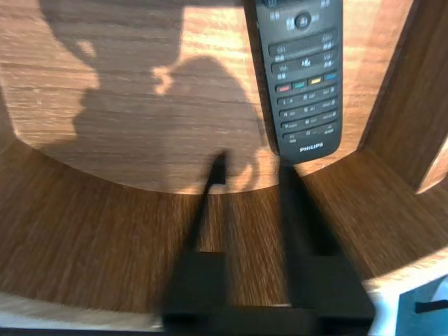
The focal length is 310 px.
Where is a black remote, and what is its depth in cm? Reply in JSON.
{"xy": [299, 24], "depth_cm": 16.9}
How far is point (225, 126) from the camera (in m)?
0.22
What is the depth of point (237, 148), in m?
0.23
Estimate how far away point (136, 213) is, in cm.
21.4
